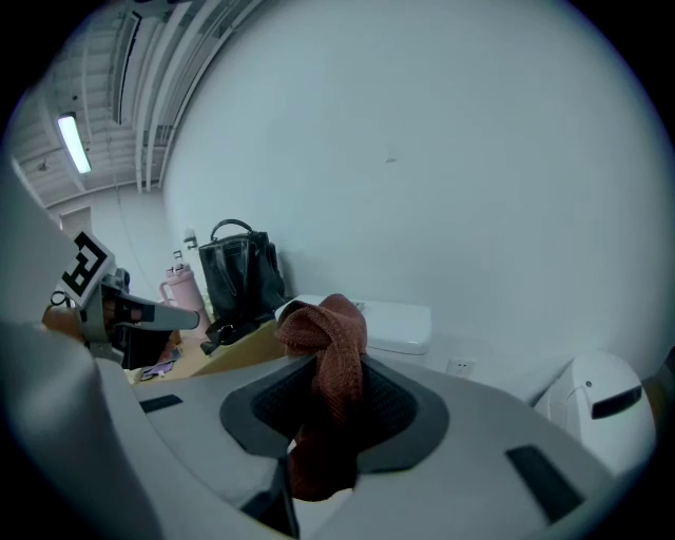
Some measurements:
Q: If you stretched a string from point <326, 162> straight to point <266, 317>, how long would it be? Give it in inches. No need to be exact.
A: roughly 21 in
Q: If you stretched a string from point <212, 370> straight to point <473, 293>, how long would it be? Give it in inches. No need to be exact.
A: roughly 27 in
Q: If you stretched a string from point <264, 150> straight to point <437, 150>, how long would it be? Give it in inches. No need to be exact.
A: roughly 24 in
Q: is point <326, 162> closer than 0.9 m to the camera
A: yep
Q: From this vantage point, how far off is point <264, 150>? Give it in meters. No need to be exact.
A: roughly 0.52 m
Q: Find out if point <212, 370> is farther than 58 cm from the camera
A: nope
